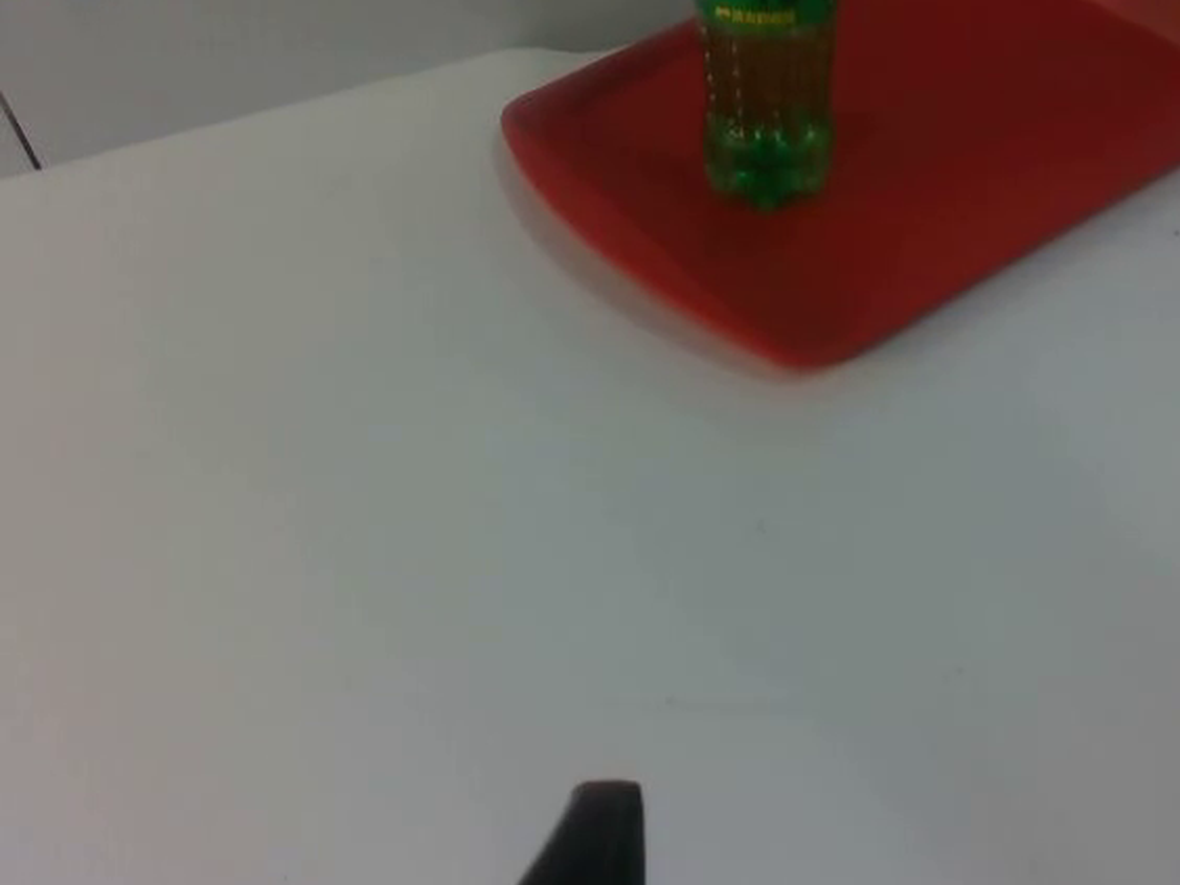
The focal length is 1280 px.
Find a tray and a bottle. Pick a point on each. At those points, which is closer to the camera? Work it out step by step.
Tray: pixel (1001, 116), depth: about 67.3 cm
Bottle: pixel (768, 40), depth: about 56.3 cm
Comparison: 56.3 < 67.3
Answer: bottle
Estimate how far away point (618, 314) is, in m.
0.59
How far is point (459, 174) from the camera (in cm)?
67.2
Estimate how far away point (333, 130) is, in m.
0.70
